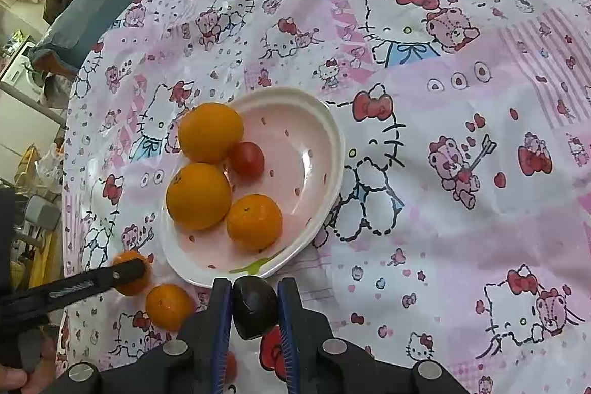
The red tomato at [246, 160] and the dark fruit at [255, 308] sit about 18.9 centimeters from each other.
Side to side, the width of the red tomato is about 3.6 centimeters.
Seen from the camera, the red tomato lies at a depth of 28.0 centimeters.
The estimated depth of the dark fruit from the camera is 10.8 centimeters.
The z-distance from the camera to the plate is 27.3 centimeters.
